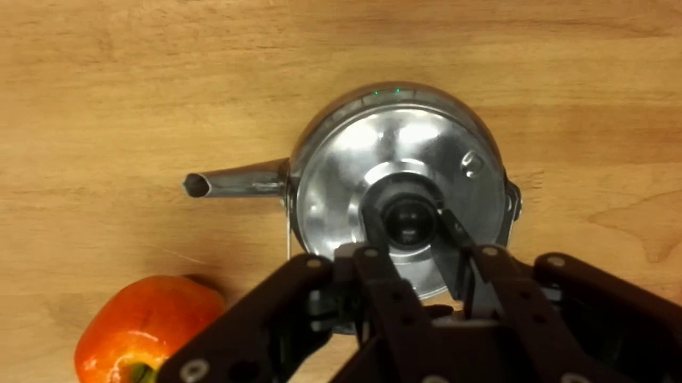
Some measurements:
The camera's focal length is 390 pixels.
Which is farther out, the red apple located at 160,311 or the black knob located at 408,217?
Probably the red apple.
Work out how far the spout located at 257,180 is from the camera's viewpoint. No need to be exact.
The spout located at 257,180 sits about 19 centimetres away.
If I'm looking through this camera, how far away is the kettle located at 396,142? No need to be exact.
Somewhere near 17 centimetres.
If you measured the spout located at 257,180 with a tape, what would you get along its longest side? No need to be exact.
It comes to about 5 centimetres.
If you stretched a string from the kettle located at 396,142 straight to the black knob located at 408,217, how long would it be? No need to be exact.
I get 3 centimetres.
